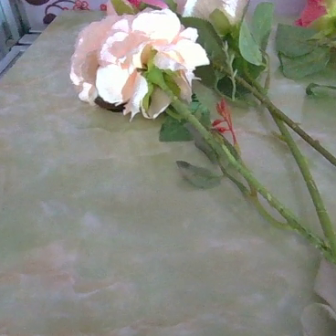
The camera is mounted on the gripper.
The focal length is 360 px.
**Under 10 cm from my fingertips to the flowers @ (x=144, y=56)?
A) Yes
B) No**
B)

